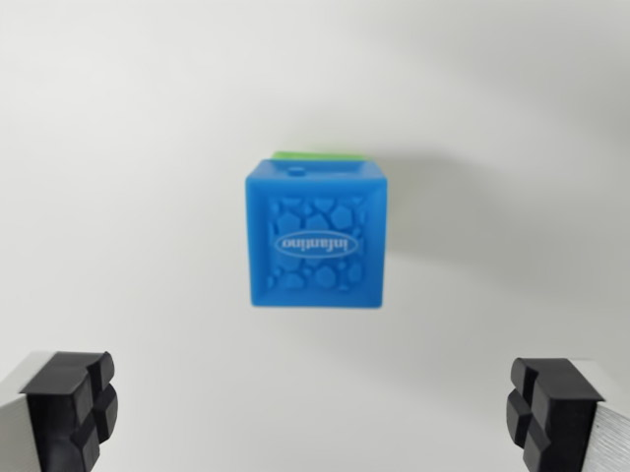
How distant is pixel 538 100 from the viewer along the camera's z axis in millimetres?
275

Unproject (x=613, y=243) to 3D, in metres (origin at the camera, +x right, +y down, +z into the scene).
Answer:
(0.173, 0.003, 0.298)

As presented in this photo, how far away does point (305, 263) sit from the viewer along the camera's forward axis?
0.196 metres

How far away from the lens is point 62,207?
11.64 inches

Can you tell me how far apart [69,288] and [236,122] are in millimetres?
148

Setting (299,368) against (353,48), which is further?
(299,368)

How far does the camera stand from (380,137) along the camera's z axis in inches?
11.09

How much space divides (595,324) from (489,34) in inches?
7.38

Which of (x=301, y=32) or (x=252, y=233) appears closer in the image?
(x=252, y=233)

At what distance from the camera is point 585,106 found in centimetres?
27.6

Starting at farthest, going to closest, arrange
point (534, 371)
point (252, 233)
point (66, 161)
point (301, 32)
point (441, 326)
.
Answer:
1. point (441, 326)
2. point (66, 161)
3. point (301, 32)
4. point (252, 233)
5. point (534, 371)

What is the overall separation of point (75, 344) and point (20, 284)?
5.0 cm

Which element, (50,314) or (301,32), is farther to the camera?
(50,314)

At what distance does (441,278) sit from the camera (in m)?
0.306

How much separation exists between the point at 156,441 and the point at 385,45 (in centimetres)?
29.2

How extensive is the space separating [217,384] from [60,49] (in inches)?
8.61

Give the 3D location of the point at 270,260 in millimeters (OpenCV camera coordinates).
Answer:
(-20, 9, 195)

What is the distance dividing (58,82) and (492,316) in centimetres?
28.7

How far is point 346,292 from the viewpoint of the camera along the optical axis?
7.81 inches

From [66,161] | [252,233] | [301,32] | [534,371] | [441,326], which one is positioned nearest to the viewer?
[534,371]

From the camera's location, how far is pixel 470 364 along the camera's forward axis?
322 mm

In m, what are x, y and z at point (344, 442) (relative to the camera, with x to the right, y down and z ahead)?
(0.015, 0.140, 0.340)

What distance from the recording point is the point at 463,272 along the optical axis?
0.304 m
